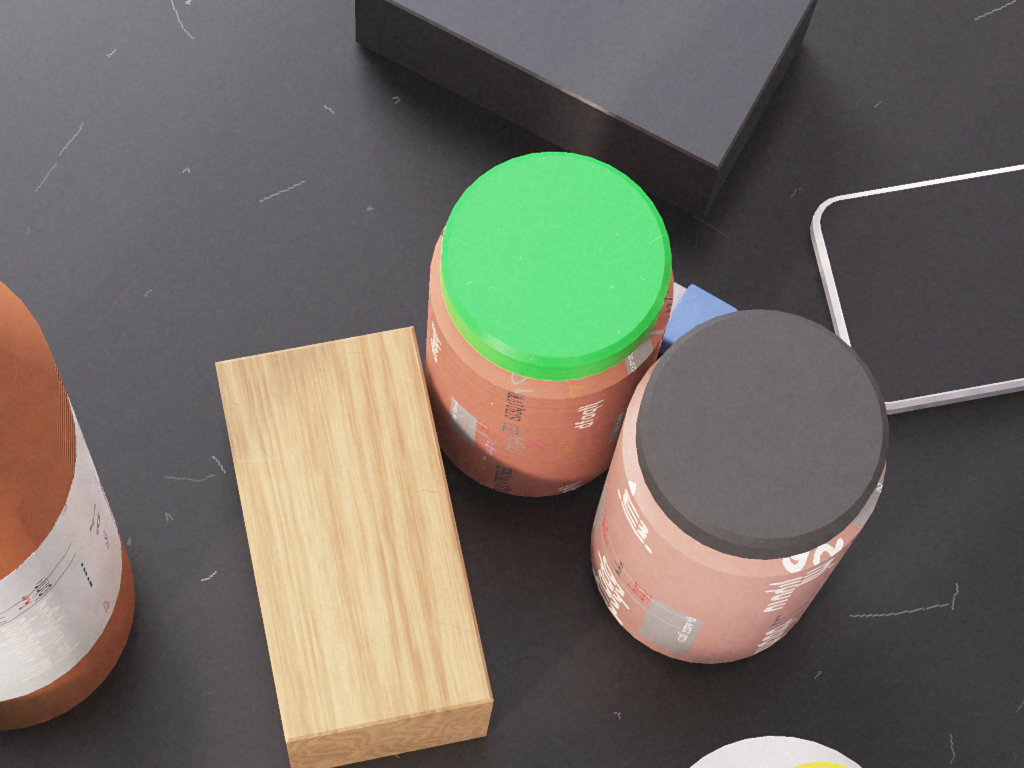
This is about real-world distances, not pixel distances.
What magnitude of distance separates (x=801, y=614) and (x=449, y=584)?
0.352 feet

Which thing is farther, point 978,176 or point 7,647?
point 978,176

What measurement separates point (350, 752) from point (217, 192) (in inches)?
7.24

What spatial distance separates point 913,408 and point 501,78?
161 mm

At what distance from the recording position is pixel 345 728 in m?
0.676

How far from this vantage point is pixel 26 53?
792 mm

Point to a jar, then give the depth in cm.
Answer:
(544, 320), 64.5 cm

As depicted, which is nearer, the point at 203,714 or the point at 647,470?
the point at 647,470

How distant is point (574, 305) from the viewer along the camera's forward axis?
647 mm

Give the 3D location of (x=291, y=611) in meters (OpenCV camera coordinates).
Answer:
(-0.060, 0.062, 0.685)

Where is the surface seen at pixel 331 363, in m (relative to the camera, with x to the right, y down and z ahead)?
(-0.051, -0.006, 0.708)

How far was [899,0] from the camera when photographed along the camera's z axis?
32.01 inches

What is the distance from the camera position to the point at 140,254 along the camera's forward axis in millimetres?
773

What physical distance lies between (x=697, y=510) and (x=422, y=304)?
0.177 metres

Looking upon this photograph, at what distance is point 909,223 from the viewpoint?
2.558 feet

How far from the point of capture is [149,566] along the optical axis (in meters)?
0.742

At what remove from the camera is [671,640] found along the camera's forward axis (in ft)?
2.352

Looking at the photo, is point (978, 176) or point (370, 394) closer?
point (370, 394)
